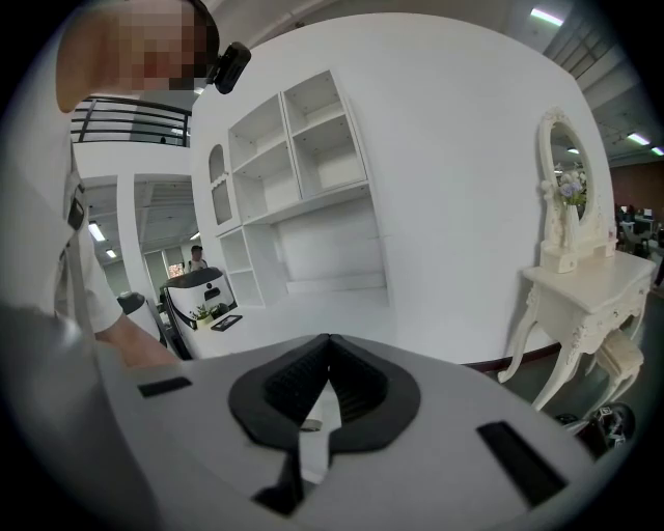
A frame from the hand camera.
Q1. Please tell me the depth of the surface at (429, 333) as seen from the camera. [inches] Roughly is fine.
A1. I'd say 33 inches.

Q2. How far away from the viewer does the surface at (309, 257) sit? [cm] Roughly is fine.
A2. 100 centimetres, roughly.

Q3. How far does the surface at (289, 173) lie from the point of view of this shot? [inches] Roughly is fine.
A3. Somewhere near 35 inches.

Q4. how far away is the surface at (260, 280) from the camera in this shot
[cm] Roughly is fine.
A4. It's roughly 86 centimetres from the lens.

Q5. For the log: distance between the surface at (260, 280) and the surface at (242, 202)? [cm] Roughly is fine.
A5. They're about 46 centimetres apart.

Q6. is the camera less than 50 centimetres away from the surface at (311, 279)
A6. Nope.

